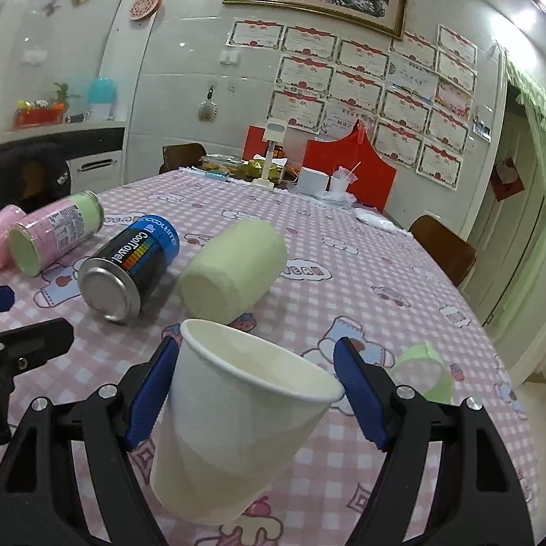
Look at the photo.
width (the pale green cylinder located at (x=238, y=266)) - 0.068 m
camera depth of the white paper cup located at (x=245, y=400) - 0.069 m
